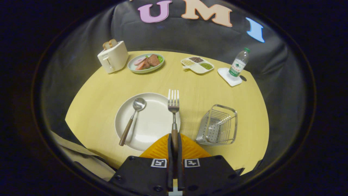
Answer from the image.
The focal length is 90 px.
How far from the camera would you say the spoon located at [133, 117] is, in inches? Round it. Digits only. 10
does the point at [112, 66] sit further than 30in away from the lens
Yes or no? no
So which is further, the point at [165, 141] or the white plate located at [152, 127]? white plate located at [152, 127]
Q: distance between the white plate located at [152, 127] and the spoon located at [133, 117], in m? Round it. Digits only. 0.08
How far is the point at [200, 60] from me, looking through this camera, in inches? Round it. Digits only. 18
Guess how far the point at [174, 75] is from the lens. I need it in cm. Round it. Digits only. 41
